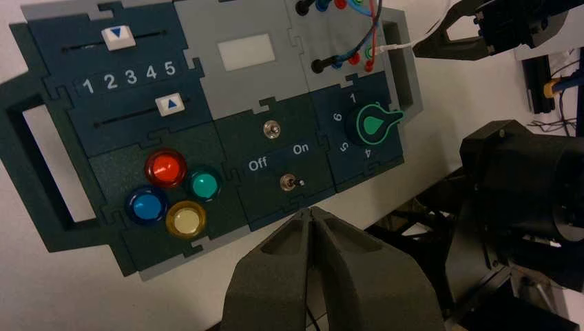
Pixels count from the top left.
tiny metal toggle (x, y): [286, 182]
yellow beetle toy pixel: No yellow beetle toy in view
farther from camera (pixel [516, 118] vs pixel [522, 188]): Pixel [516, 118]
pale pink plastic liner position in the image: Pale pink plastic liner not visible
